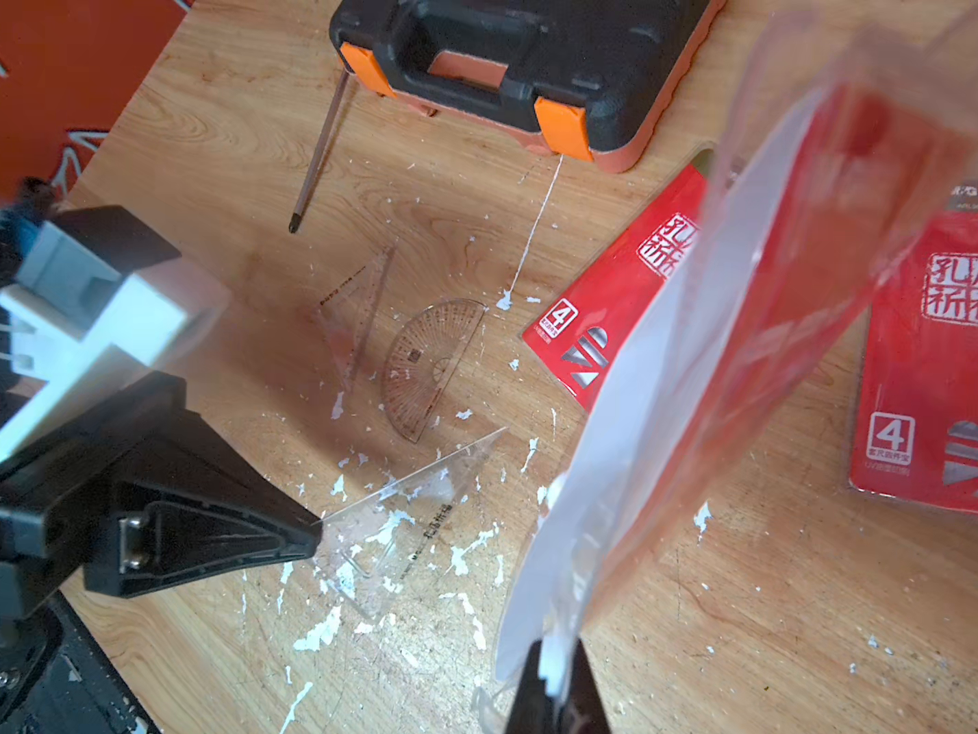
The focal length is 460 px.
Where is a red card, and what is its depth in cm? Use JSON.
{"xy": [961, 426], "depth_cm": 21.8}
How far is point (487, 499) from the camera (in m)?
0.282
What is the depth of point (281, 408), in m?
0.347
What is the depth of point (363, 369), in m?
0.334
